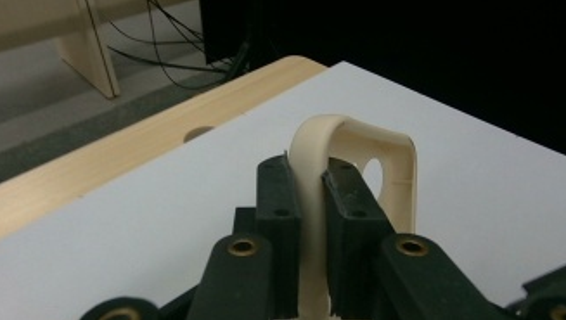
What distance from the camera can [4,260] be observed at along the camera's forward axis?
0.950ft

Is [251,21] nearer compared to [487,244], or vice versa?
[487,244]

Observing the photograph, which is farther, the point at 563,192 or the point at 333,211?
the point at 563,192

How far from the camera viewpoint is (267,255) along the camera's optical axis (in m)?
0.069

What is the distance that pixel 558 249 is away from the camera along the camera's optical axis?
1.030 feet

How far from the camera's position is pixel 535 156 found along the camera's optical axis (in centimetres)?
40.7

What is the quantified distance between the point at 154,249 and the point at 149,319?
0.265 meters

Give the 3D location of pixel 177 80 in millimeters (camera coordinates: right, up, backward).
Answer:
(-510, 384, -1801)

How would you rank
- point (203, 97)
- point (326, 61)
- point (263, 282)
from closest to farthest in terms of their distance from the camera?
point (263, 282)
point (203, 97)
point (326, 61)

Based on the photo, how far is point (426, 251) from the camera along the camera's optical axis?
0.070m

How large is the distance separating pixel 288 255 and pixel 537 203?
14.26 inches

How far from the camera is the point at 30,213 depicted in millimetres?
352

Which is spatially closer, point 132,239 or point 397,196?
point 397,196

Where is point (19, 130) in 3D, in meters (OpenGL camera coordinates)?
(-1.063, 0.119, -1.478)

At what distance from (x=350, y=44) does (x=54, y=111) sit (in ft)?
4.162

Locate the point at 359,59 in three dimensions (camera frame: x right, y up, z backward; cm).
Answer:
(23.5, 31.0, -117.0)

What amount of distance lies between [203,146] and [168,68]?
63.61 inches

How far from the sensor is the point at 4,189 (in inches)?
14.78

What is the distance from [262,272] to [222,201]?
0.287m

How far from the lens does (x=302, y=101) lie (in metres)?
0.480

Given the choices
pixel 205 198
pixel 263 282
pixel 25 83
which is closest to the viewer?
pixel 263 282

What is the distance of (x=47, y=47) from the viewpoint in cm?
203.3

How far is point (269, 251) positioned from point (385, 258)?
21 millimetres
